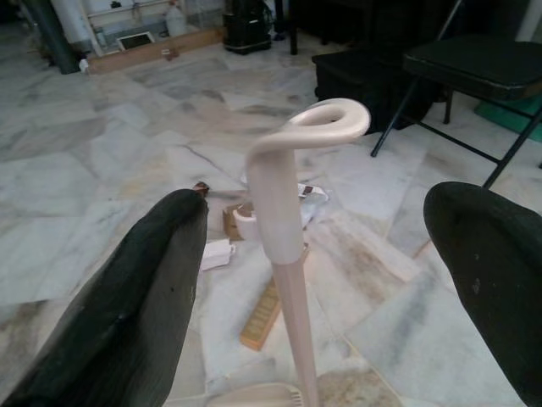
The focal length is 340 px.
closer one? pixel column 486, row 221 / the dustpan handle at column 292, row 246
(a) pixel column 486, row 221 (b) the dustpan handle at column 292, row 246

a

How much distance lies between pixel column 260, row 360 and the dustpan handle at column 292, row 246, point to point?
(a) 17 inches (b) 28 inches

b

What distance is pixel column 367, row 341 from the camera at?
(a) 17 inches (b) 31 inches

b

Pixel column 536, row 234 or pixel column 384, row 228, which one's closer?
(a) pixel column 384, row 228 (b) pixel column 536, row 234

b

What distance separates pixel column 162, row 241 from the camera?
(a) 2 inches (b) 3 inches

b

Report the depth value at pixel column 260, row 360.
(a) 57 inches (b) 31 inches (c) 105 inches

b

